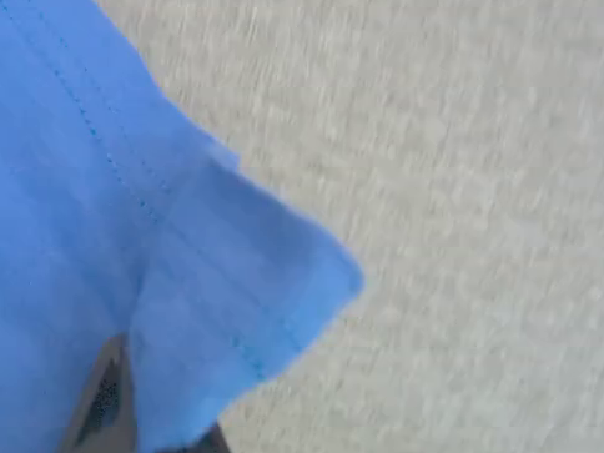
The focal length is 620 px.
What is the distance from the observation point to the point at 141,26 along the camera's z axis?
0.459 feet

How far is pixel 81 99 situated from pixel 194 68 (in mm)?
28

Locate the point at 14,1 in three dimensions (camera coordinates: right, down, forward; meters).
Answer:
(-0.060, -0.049, 0.126)

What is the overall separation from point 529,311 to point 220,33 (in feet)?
0.332

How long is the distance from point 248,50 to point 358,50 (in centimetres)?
2.6

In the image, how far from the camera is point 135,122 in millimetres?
132

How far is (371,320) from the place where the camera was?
15.6cm

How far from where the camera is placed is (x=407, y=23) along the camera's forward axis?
0.162 meters

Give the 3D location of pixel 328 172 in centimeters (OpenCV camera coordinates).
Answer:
(0.6, -1.2, 15.4)

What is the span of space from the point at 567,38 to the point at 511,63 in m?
0.016

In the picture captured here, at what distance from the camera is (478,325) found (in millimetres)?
166

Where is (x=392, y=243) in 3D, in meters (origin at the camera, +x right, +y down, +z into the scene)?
(0.020, 0.004, 0.159)

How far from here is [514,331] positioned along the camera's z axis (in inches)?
6.69

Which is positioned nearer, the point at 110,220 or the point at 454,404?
the point at 110,220

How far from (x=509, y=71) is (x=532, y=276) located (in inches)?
1.96

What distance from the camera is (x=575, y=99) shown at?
0.178 metres

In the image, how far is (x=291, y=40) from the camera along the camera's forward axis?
152mm

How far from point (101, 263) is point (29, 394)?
3.3 centimetres

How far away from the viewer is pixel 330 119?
15.4 centimetres

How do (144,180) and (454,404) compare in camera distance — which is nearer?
(144,180)
